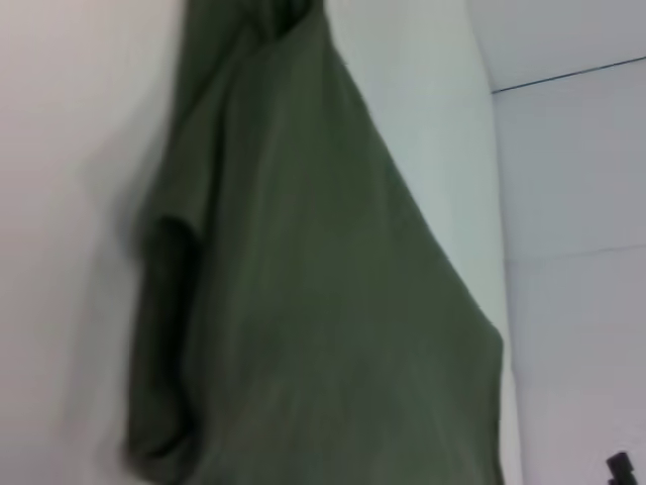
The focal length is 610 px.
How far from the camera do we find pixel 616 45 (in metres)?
1.139

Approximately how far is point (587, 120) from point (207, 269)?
110.9 cm

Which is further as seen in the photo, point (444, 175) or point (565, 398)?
point (565, 398)

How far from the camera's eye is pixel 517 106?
1.220 meters

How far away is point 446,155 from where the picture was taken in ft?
2.325

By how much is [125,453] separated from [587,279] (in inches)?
38.20

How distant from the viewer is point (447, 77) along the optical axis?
797 mm

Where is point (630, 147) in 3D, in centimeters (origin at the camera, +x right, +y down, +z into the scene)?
(55.0, -17.5, 108.8)

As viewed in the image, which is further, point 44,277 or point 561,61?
point 561,61

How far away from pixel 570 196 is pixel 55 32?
41.50 inches

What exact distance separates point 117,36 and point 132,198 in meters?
0.054

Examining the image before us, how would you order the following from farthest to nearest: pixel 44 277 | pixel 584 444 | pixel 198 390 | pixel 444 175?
pixel 584 444, pixel 444 175, pixel 198 390, pixel 44 277

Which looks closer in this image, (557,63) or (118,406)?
(118,406)

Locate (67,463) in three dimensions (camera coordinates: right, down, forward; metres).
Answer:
(-0.062, 0.054, 0.155)

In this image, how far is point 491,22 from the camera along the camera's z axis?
111.3 centimetres

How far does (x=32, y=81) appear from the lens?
0.165 meters

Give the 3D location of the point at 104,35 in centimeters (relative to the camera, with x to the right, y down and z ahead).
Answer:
(-6.6, -6.6, 19.5)

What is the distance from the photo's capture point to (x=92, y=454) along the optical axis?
16.3cm

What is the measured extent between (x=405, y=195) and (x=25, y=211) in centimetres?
34.8

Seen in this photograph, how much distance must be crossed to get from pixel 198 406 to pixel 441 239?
449 millimetres

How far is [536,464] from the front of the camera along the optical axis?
0.900 meters

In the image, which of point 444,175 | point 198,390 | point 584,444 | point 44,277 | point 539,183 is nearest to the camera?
point 44,277

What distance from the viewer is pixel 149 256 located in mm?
196
